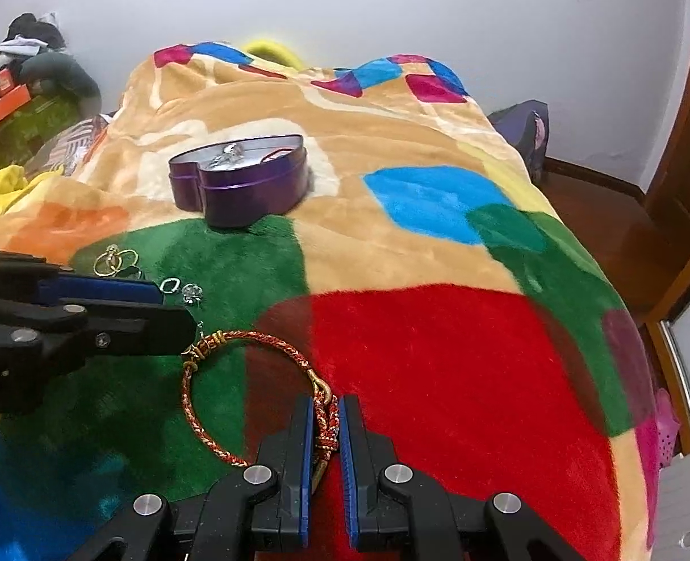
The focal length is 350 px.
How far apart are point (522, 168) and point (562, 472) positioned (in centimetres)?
50.6

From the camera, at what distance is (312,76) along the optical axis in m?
0.76

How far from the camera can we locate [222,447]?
10.8 centimetres

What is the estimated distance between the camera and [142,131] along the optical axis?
35.4 cm

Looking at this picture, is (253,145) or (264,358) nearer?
(264,358)

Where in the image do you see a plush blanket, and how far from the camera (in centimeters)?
[444,376], 12.7 centimeters

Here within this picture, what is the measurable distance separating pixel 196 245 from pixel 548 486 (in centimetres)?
21.1

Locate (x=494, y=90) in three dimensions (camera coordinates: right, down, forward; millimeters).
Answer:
(691, -883, 1333)

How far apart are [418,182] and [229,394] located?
7.61 inches

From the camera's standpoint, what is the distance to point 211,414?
117 mm

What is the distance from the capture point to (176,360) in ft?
0.43

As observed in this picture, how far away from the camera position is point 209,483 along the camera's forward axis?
98 millimetres

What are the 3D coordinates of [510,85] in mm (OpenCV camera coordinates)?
(764, -909, 1304)

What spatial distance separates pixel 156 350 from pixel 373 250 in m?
0.11

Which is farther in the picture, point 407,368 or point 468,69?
point 468,69

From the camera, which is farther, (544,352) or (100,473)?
(544,352)

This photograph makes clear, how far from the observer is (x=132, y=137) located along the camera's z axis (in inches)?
13.47

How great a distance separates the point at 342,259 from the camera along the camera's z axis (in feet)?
0.56
